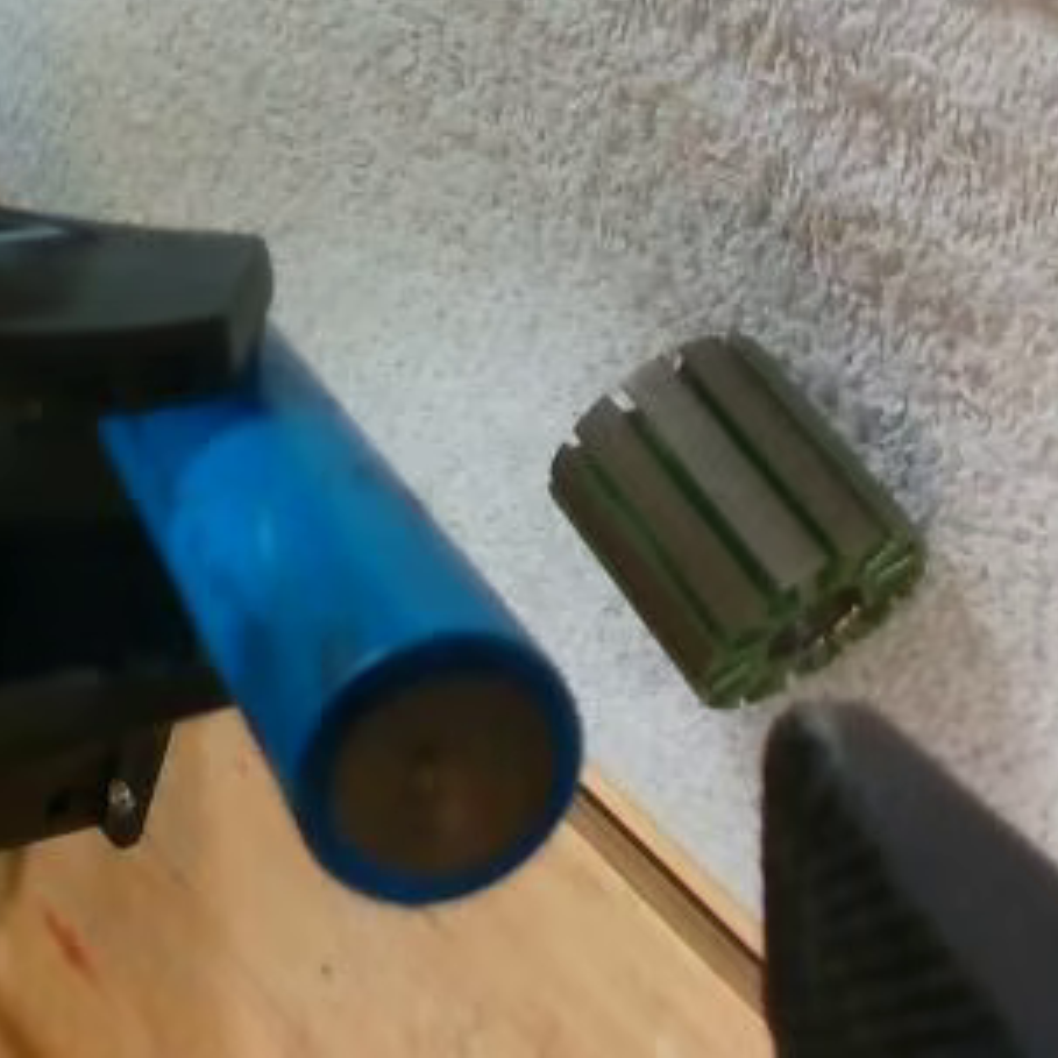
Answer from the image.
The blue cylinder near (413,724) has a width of 1.7 cm.
